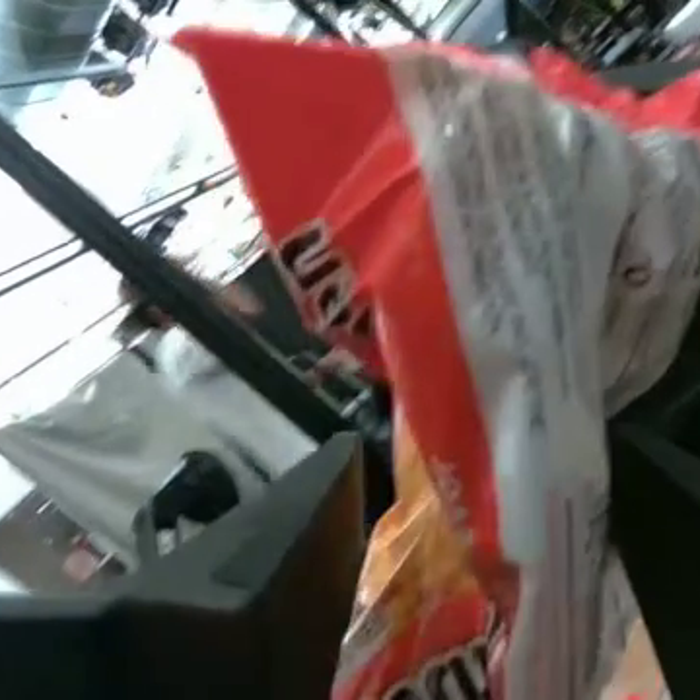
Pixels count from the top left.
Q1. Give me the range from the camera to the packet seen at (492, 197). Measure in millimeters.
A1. Approx. 92 mm.

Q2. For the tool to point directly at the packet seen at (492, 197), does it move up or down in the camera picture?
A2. Up.

